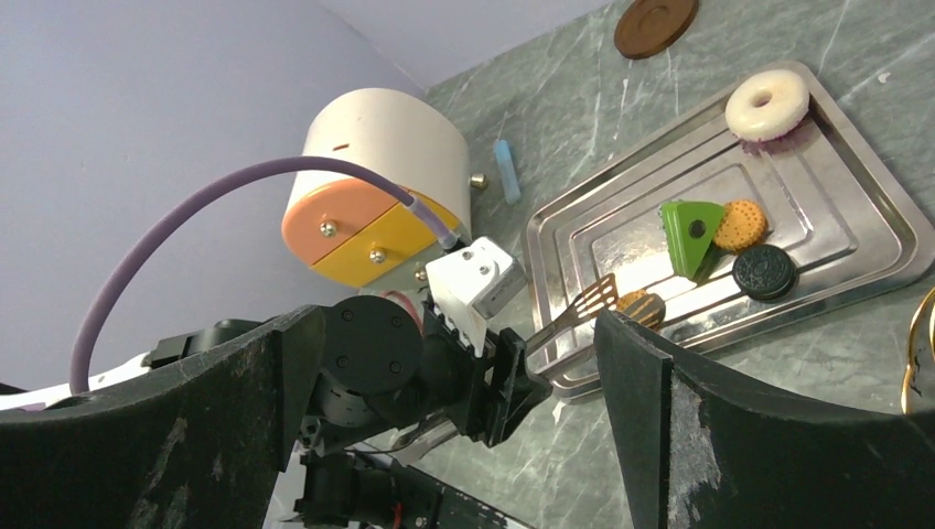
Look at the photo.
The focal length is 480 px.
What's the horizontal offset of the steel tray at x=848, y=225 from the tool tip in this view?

right: 30.5 cm

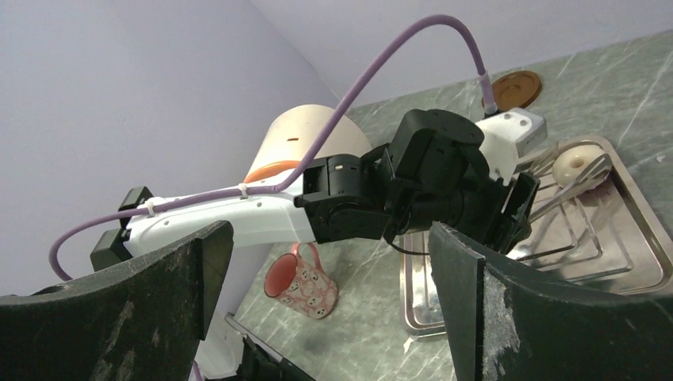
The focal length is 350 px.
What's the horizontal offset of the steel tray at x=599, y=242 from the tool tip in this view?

right: 32.9 cm

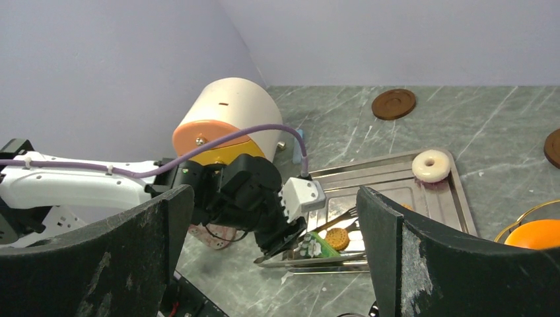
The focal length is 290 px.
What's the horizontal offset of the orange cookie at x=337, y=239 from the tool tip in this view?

right: 10.6 cm

